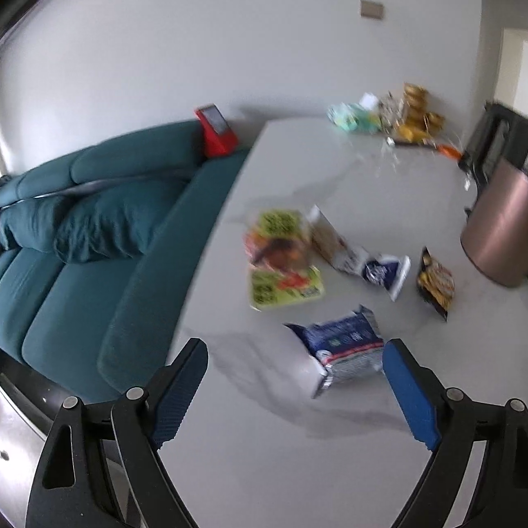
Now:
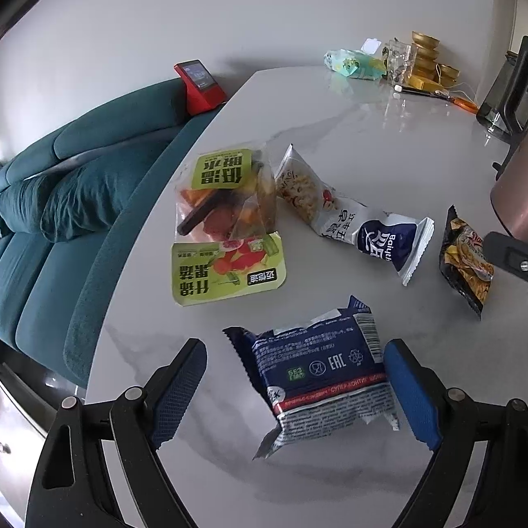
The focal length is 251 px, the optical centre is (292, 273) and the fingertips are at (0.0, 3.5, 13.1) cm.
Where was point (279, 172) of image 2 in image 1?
[311, 226]
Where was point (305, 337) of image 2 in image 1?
[337, 325]
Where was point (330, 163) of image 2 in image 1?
[338, 213]
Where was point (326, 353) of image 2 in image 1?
[351, 333]
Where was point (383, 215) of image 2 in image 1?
[377, 255]
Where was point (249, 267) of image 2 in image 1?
[300, 286]
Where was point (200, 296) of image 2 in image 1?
[269, 303]
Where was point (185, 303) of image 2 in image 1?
[259, 307]
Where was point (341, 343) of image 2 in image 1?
[358, 327]
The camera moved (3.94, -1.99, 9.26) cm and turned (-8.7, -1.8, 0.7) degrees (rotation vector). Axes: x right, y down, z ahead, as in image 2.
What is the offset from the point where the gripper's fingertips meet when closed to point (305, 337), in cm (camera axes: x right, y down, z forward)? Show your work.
Match in image 1: (337, 325)
Lens distortion: small
Without the rotation = (337, 325) rotated by (8.7, 1.8, -0.7) degrees = (345, 286)
Shift in y = 286 − 337 = -51 px
Pixels from centre = 286 − 273 = 13 px
Depth = (focal length × move down − pixels from centre × move ahead) ÷ shift = (251 × (-1.99) − 13 × 9.26) ÷ (-51) = (-499.49 − 120.38) ÷ (-51) = -619.87 ÷ (-51) = 12.2 cm
Right of the camera = (x − centre x) × depth ÷ focal length = (305 − 292) × 12.2 ÷ 251 = 0.6 cm
Down from the camera = (y − centre y) × depth ÷ focal length = (337 − 273) × 12.2 ÷ 251 = 3.1 cm
From the fingertips = (right, down, depth) − fingertips = (0.6, 3.1, 12.2) − (0.0, 3.5, 13.1) = (0.6, -0.4, -0.9) cm
Is that point where the fingertips would close? yes
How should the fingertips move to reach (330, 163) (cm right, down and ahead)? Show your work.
Match in image 1: (338, 213)
Lens distortion: small
Without the rotation = (338, 213) rotated by (8.7, 1.8, -0.7) degrees = (348, 170)
Shift in x = 348 − 330 = 18 px
Pixels from centre = 348 − 292 = 56 px
Depth = (focal length × move right − pixels from centre × move ahead) ÷ shift = (251 × 3.94 − 56 × 9.26) ÷ 18 = (988.94 − 518.56) ÷ 18 = 470.38 ÷ 18 = 26.1 cm
Right of the camera ≈ 4.3 cm
Down from the camera ≈ -12.4 cm
From the fingertips = (right, down, depth) − fingertips = (4.3, -12.4, 26.1) − (0.0, 3.5, 13.1) = (4.3, -15.9, 13.0) cm
Is that point where the fingertips would close? no
